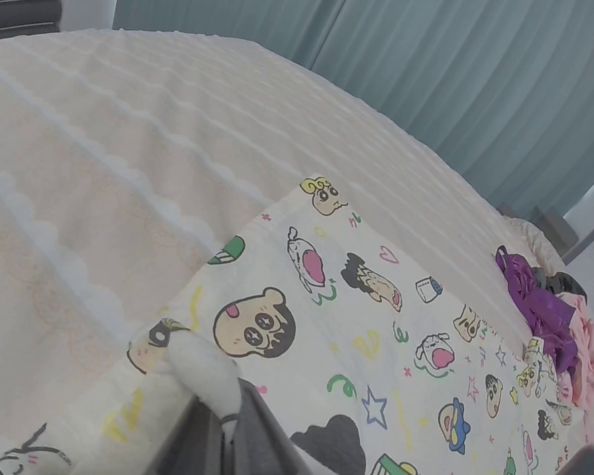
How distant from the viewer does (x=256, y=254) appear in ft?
0.567

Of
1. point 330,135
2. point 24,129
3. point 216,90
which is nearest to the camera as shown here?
point 24,129

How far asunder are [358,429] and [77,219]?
19.6 cm

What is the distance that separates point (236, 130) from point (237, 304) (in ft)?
0.751

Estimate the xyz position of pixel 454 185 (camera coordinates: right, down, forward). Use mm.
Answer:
(517, -167, 824)

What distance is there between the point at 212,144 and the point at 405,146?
28.04 inches

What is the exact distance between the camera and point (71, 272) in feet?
0.325

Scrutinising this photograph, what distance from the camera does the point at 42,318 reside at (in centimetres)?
7.8

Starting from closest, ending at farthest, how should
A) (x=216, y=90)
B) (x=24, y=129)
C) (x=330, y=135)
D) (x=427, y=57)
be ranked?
(x=24, y=129), (x=216, y=90), (x=330, y=135), (x=427, y=57)

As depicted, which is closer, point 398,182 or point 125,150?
point 125,150

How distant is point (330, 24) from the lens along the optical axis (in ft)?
3.831

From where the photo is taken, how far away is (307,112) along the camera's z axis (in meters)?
0.501

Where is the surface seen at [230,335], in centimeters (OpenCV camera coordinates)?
(-3.1, 4.8, 12.0)

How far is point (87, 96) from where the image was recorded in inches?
8.03

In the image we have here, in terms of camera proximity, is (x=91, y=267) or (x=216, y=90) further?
(x=216, y=90)

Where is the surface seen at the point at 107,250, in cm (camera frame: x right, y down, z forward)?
(-10.2, 0.7, 11.9)

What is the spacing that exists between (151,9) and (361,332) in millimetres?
2156

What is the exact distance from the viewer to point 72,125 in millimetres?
164

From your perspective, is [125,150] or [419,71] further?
[419,71]

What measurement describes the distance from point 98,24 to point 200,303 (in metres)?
2.425

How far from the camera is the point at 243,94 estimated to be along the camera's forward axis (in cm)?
40.6

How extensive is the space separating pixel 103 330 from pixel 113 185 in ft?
0.341

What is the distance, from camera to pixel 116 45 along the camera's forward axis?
35.7 centimetres
